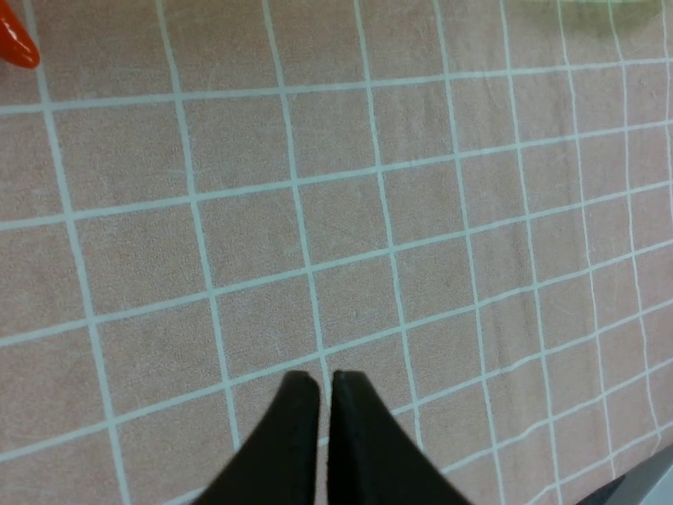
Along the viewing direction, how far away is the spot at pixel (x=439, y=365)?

32.1 cm or so.

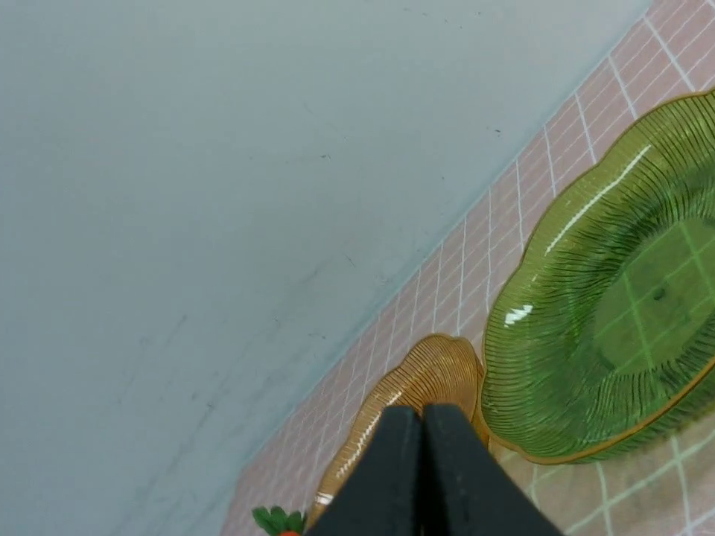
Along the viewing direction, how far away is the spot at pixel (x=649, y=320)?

39.7 cm or so.

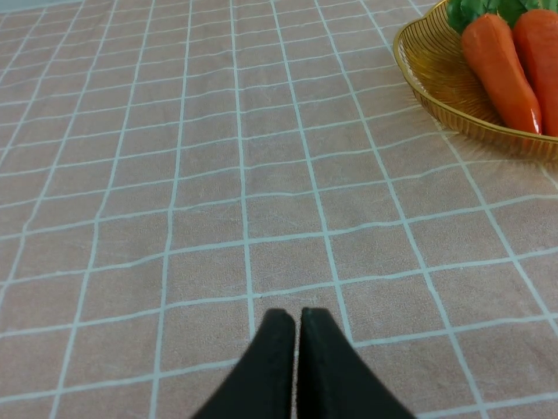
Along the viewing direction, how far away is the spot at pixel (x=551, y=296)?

25.9 cm or so.

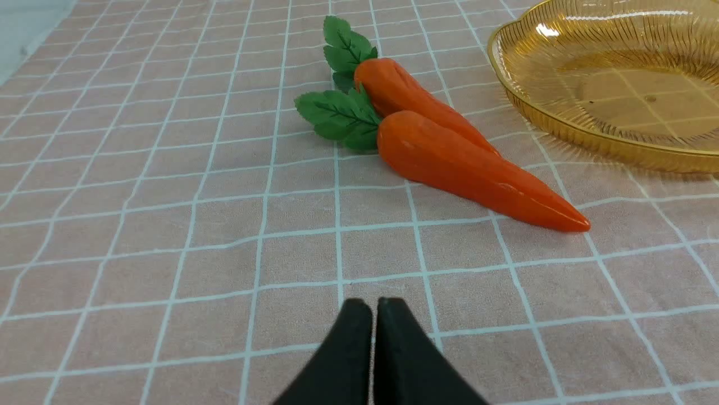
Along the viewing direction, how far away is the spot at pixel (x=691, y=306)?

25.3 cm or so.

